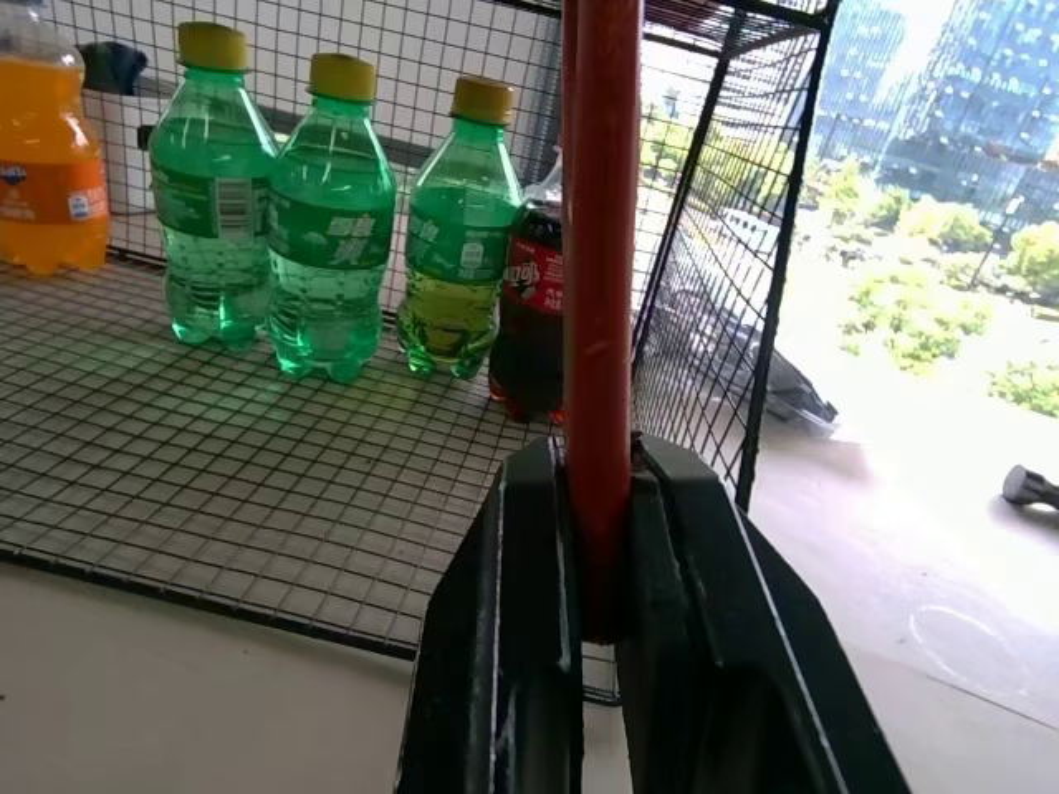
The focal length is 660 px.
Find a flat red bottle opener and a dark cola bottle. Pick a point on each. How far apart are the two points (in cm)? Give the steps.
Flat red bottle opener: pixel (599, 282), depth ≈ 7.0 cm
Dark cola bottle: pixel (530, 316), depth ≈ 33.0 cm
Offset in the image plane ≈ 2.8 cm
Depth offset = 33.0 − 7.0 = 26.0 cm
Total distance = √(offset in the image plane² + depth offset²) = √(2.8² + 26.0²) = 26.2 cm
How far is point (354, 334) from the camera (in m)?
0.345
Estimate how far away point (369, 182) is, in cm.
31.3
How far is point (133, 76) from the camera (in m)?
0.496
